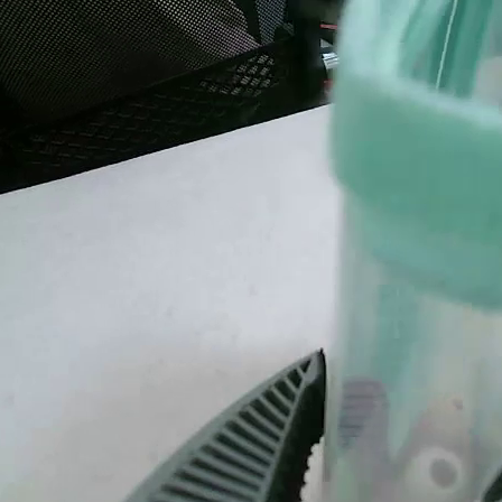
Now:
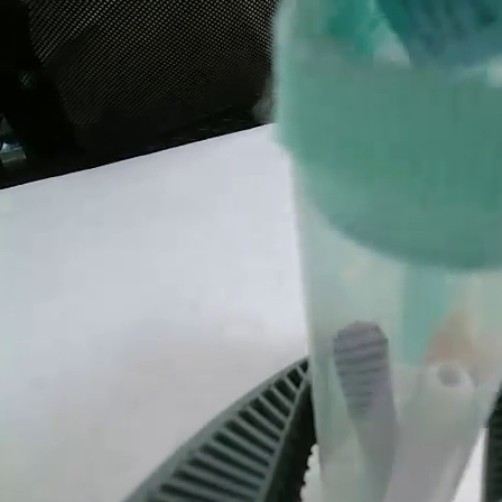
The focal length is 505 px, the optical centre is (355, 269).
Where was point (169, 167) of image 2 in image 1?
[143, 176]
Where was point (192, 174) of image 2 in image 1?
[165, 182]
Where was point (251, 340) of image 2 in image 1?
[229, 347]
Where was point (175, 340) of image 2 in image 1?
[152, 350]
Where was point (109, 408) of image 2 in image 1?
[86, 423]
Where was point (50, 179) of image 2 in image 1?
[22, 194]
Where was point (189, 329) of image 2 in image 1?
[167, 340]
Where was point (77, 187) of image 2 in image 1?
[50, 201]
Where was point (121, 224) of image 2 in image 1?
[95, 236]
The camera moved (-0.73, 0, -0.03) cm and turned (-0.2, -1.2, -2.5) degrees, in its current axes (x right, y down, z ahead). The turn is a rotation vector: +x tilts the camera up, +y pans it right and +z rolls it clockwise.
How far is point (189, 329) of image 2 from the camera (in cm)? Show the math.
Match in image 1: (167, 340)
Lens distortion: small
Corrected for the turn = (167, 340) rotated by (0.2, 1.2, 2.5) degrees = (176, 330)
Disparity in x = 176 - 189 = -13 px
Pixels from centre = 176 - 355 = -179 px
Depth = (focal length * move right - pixels from centre * move ahead) / disparity = (505 * (-0.73) - (-179) * (-0.03)) / (-13) = (-368.65 - 5.37) / (-13) = -374.02 / (-13) = 28.8 cm
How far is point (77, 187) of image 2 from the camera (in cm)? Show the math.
Match in image 1: (50, 201)
Lens distortion: small
Corrected for the turn = (50, 201) rotated by (0.2, 1.2, 2.5) degrees = (67, 187)
Disparity in x = 67 - 77 = -10 px
Pixels from centre = 67 - 355 = -288 px
Depth = (focal length * move right - pixels from centre * move ahead) / disparity = (505 * (-0.73) - (-288) * (-0.03)) / (-10) = (-368.65 - 8.64) / (-10) = -377.29 / (-10) = 37.7 cm
